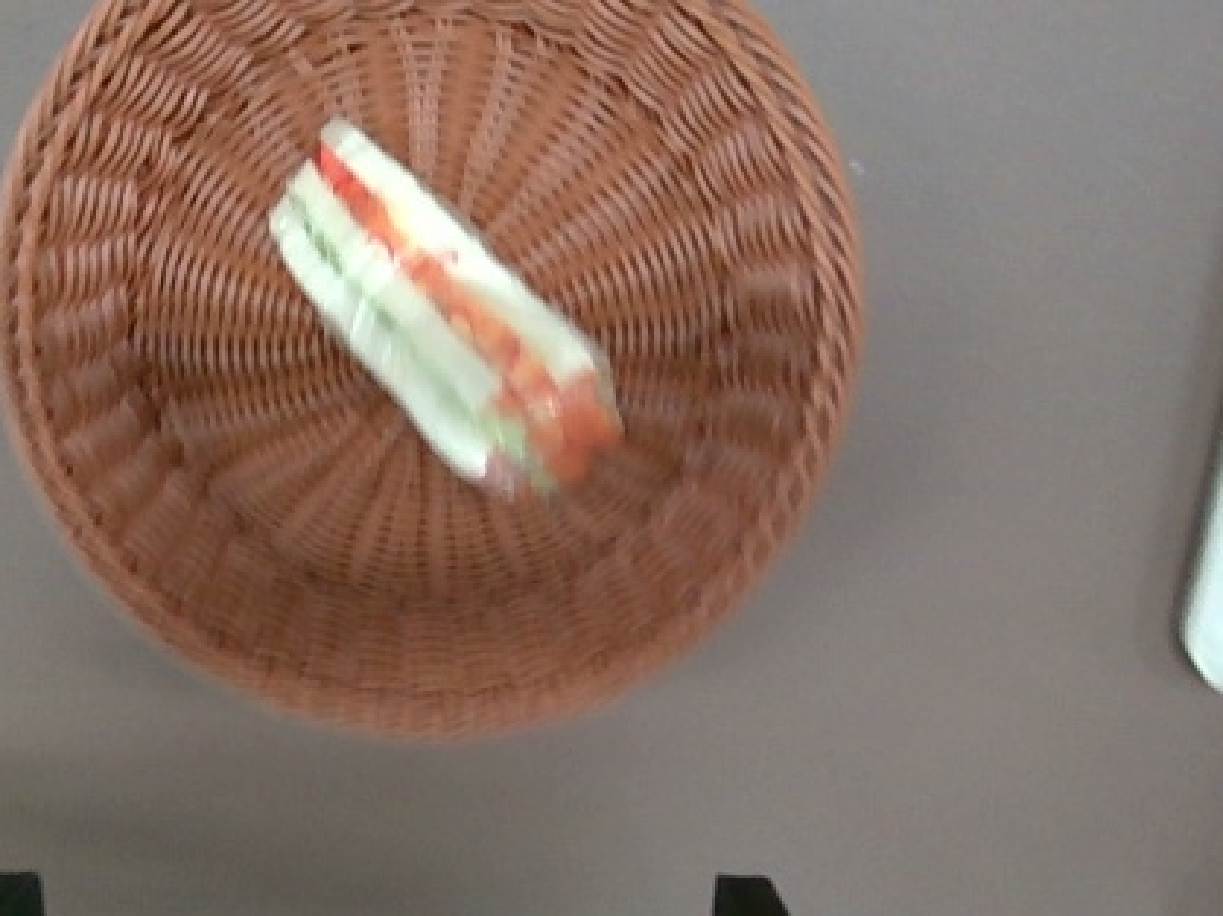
Suppose a drawer is sized exactly for the basket @ <118, 485>. Could the sandwich go in it?
=> yes
Compared with the basket @ <118, 485>, is the sandwich the object that calls for a narrower grip from the robot hand?
=> yes
